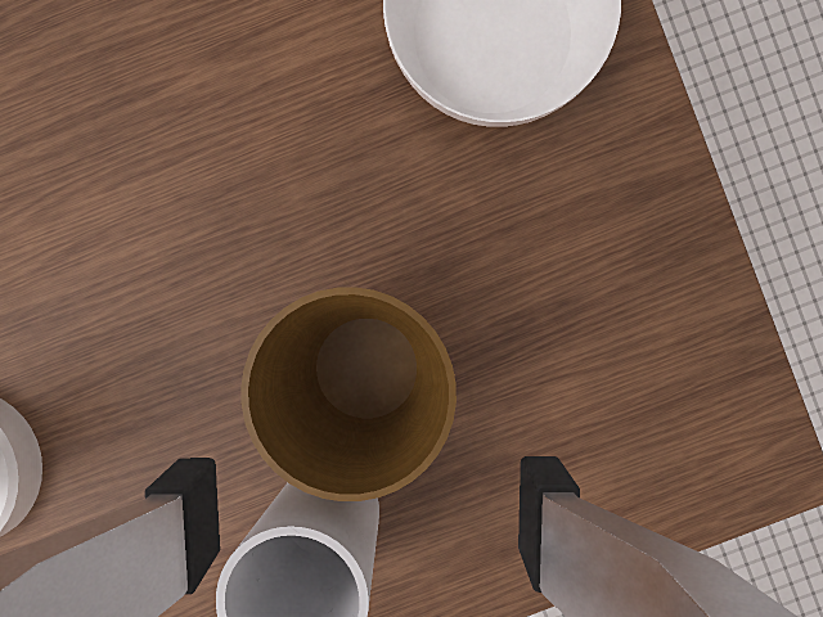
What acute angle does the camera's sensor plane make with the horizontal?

2°.

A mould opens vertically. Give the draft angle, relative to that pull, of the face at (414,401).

11°.

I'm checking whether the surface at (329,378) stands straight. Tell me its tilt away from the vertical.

90°.

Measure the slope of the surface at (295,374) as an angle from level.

80°.

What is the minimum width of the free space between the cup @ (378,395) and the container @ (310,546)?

10mm.

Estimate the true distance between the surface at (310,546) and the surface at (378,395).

95mm.

